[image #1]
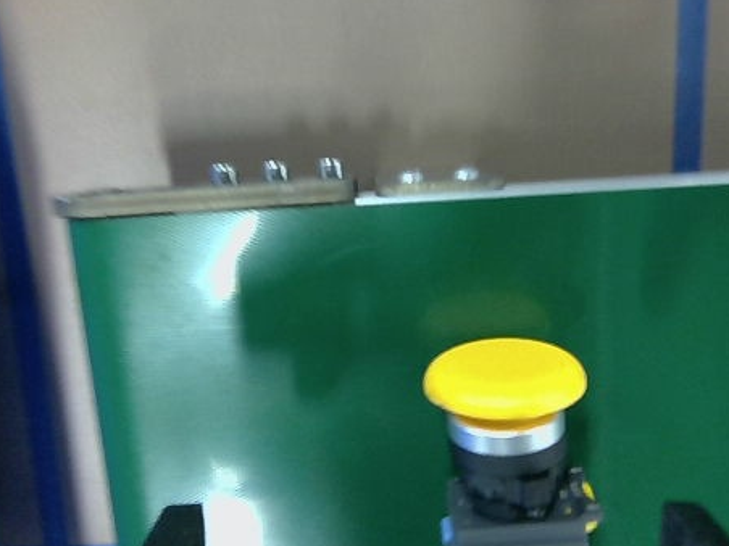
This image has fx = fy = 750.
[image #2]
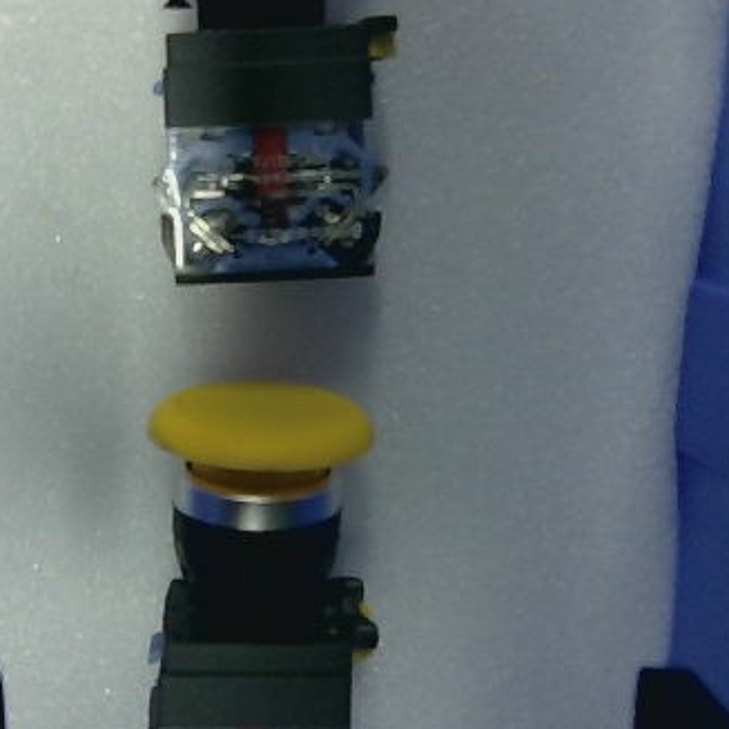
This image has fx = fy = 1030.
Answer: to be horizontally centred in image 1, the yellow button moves left.
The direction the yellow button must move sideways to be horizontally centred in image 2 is right.
